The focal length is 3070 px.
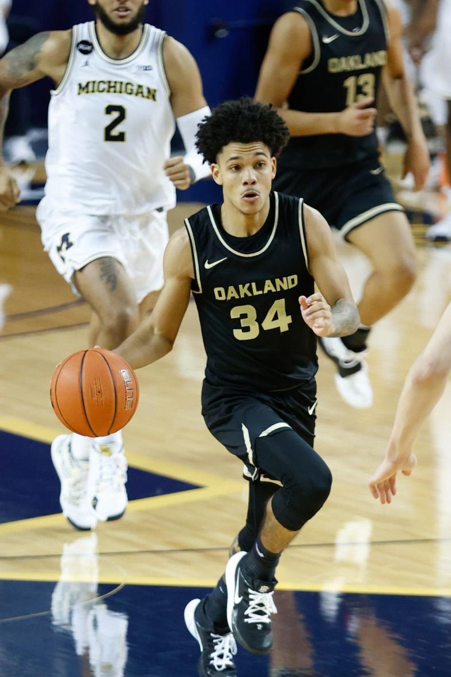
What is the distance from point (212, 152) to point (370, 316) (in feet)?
16.0

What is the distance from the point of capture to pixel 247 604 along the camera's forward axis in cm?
818

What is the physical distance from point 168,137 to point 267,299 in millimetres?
3592

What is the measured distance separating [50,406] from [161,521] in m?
3.38

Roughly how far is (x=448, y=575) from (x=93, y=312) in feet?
6.66

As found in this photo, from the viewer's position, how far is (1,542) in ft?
35.5

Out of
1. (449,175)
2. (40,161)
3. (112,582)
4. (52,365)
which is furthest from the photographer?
(40,161)

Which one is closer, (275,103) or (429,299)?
(275,103)

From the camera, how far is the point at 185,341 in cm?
1681

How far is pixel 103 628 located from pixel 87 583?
83 centimetres

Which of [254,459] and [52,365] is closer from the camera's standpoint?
[254,459]

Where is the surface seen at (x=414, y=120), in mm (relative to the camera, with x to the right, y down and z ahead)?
(858, -989, 13931)

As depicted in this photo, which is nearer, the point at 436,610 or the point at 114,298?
the point at 436,610

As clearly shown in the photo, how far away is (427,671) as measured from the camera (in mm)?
8477

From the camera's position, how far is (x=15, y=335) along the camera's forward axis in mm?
17045

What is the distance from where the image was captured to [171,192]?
1249cm

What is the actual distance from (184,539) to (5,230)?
40.7 feet

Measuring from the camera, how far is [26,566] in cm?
1040

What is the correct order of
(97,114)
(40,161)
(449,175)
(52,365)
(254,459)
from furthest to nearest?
(40,161)
(449,175)
(52,365)
(97,114)
(254,459)

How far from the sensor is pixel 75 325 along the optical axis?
691 inches

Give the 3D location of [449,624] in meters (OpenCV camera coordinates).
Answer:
(0.67, 0.86, 9.21)

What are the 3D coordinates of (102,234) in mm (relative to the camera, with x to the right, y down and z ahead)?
(-473, -399, 11812)

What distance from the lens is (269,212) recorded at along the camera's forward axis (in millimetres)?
8875
